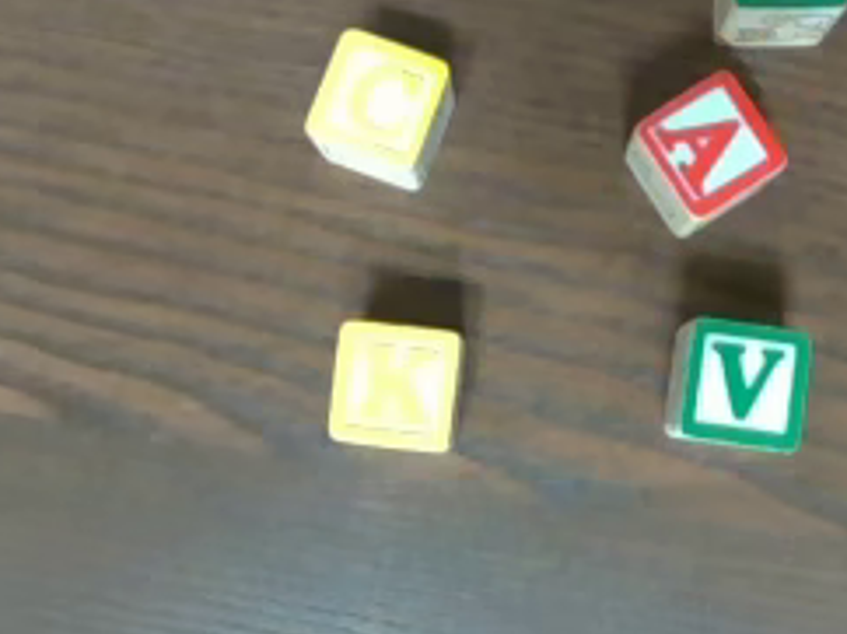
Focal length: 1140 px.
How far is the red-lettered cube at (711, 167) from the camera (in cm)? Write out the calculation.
Real size ≈ 3.1 cm
Opposite edges: (669, 103), (737, 205)
Size in pixels = √((737 - 669)² + (205 - 103)²) = 123 px
Depth = focal length · real size / size in pixels = 1140 · 3.1 / 123 = 28.7 cm
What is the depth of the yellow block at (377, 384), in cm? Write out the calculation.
Real size ≈ 3.0 cm
Opposite edges: (333, 380), (455, 393)
Size in pixels = √((455 - 333)² + (393 - 380)²) = 123 px
Depth = focal length · real size / size in pixels = 1140 · 3.0 / 123 = 27.8 cm
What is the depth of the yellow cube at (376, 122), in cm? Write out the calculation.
Real size ≈ 3.3 cm
Opposite edges: (360, 169), (404, 47)
Size in pixels = √((404 - 360)² + (169 - 47)²) = 130 px
Depth = focal length · real size / size in pixels = 1140 · 3.3 / 130 = 28.9 cm
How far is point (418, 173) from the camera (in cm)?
30.5
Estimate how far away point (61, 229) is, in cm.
31.8
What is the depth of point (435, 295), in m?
0.315
